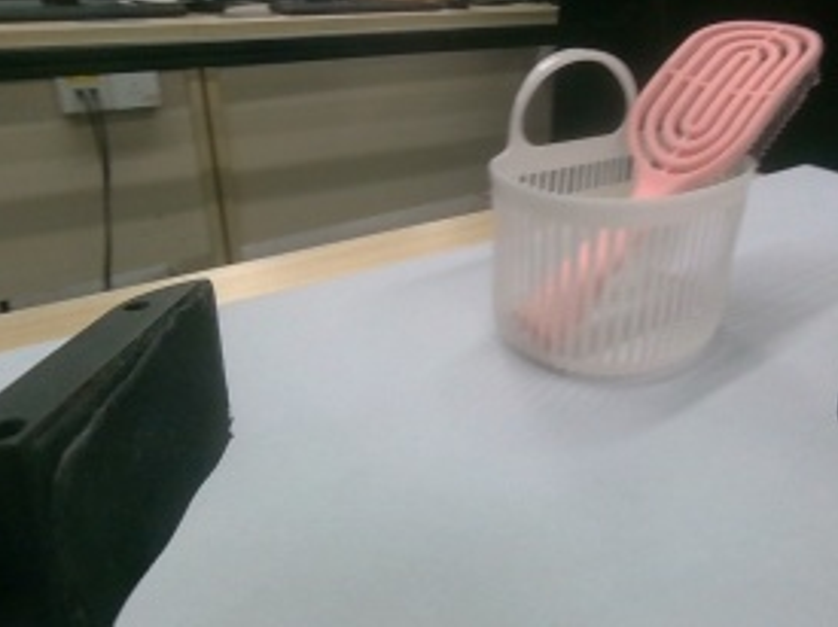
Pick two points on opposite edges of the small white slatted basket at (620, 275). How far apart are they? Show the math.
Physical span ≈ 11.5 cm
Edges: (491, 191), (732, 245)
Span in pixels = sqrt((732 - 491)^2 + (245 - 191)^2) = 247 px
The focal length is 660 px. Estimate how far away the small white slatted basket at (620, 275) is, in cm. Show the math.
Distance from the camera = focal length * physical span / span in pixels = 660 * 11.5 / 247 = 30.7 cm
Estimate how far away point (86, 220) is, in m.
1.281
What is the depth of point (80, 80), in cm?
117.6
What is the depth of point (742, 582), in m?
0.213
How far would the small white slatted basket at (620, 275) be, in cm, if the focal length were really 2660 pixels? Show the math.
Distance from the camera = focal length * physical span / span in pixels = 2660 * 11.5 / 247 = 123.8 cm
